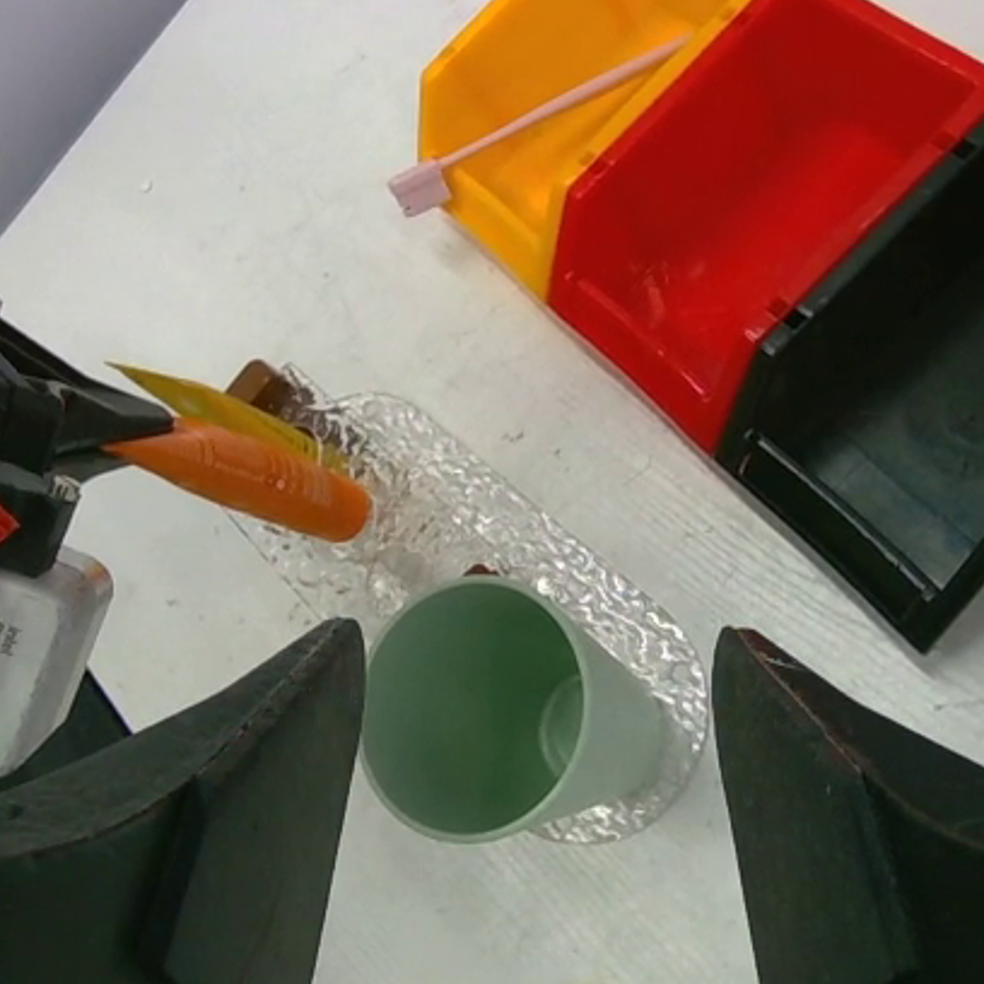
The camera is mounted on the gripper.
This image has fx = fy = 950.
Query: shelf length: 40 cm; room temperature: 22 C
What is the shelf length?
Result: The shelf length is 40 cm.
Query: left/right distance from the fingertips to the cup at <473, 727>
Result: Left 2.9 centimetres
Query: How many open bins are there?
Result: Three bins
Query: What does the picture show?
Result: A robot's workspace on a white table, with a pale green cup between dark gripper fingers, another gripper holding an orange item over a clear textured tray, a pink toothbrush, and open plastic bins.
